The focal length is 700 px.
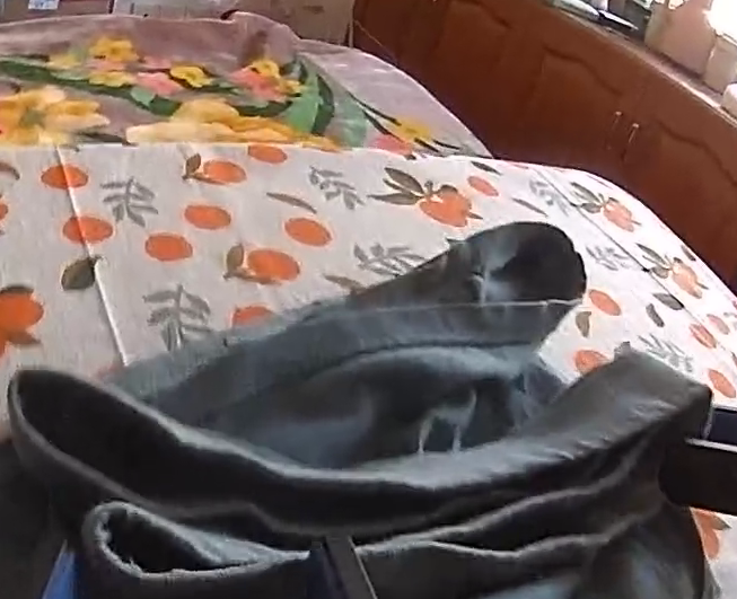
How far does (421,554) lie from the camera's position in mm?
142

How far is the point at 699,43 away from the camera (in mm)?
1550

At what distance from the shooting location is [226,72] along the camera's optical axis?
1.151m

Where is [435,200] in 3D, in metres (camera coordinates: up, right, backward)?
(0.053, 0.037, -0.375)

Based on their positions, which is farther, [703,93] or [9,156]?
[703,93]

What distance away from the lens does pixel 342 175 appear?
36.1 centimetres

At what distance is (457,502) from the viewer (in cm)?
15.9

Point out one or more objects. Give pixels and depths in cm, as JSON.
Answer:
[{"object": "orange-print bedsheet", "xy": [212, 217], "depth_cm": 29.2}]

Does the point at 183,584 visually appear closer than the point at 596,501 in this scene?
Yes

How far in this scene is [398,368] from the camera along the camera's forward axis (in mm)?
195

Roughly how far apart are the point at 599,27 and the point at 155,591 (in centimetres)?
175.3

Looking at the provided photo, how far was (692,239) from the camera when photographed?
4.541 ft

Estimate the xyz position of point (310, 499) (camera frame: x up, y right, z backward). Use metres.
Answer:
(-0.044, -0.012, -0.151)

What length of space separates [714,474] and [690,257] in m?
0.321

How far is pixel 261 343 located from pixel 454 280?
7.3 cm

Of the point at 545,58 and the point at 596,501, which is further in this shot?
the point at 545,58

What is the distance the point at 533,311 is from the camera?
0.775ft

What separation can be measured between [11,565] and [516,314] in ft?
0.560
